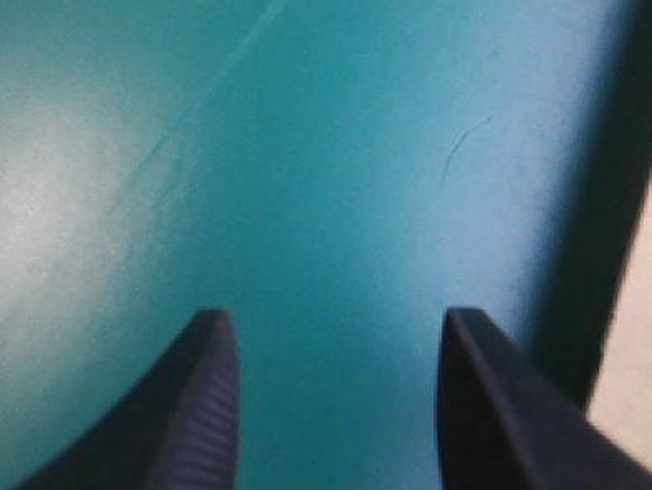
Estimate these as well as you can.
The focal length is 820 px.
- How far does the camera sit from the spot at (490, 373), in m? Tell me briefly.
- Relative to the camera, the spot at (490, 373) sits at a depth of 0.098 m.
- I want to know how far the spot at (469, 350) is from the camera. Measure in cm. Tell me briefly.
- From the lens, the spot at (469, 350) is about 10.3 cm away.
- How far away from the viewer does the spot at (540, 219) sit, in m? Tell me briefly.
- The range from the camera to the spot at (540, 219) is 0.240 m.
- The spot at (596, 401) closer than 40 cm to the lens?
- yes
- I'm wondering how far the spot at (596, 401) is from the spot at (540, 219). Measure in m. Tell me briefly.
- Measured in 3D, the distance from the spot at (540, 219) to the spot at (596, 401) is 0.063 m.
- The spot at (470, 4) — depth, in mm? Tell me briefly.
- The camera sees the spot at (470, 4) at a depth of 242 mm.
